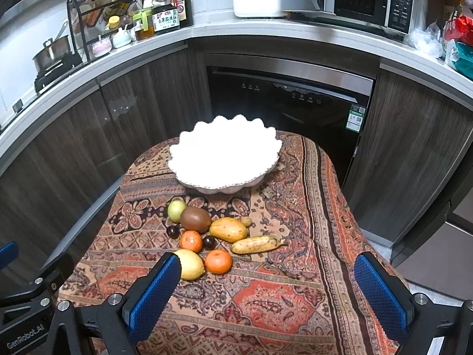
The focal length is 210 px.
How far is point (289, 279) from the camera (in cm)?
34.7
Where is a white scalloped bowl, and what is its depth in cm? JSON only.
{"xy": [242, 149], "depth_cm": 58.0}
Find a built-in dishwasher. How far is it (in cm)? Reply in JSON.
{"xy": [320, 103], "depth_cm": 58.8}
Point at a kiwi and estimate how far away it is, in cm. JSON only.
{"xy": [196, 219], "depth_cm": 39.2}
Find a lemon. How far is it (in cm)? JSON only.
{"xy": [192, 264], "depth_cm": 33.3}
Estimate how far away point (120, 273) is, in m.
0.34
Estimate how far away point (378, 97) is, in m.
0.48
